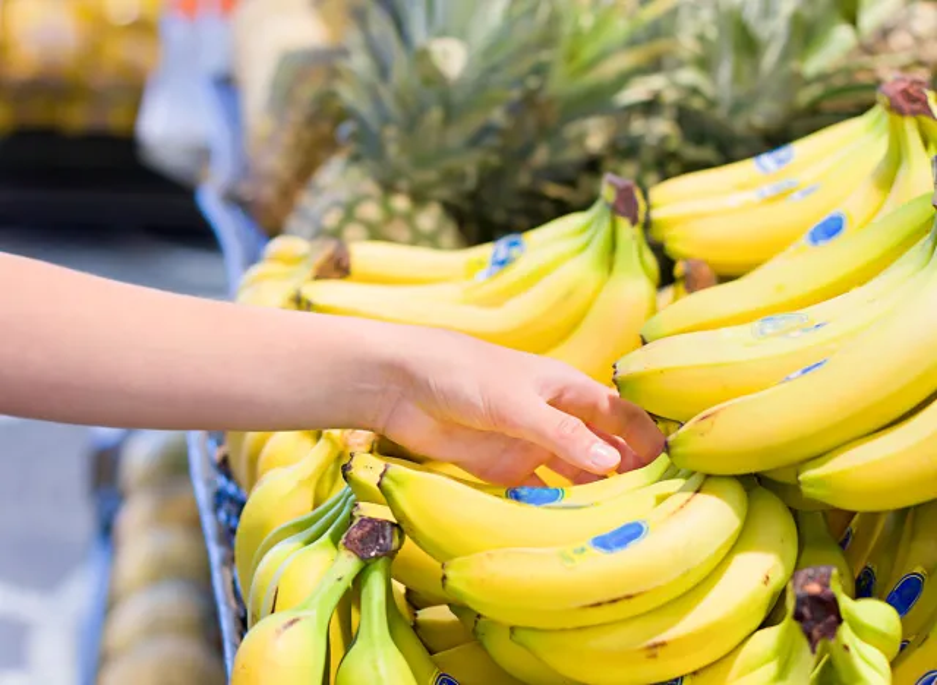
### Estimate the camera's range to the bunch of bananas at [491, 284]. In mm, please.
Around 1078 millimeters.

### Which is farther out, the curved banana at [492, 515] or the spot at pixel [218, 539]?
The spot at pixel [218, 539], I'd say.

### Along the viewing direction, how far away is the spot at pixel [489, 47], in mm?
The spot at pixel [489, 47] sits about 1566 millimeters away.

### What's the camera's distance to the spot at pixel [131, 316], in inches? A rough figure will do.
I'd estimate 34 inches.

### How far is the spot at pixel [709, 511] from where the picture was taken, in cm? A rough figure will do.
I'd say 83 centimeters.

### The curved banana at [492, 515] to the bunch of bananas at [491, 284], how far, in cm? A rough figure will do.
I get 26 centimeters.

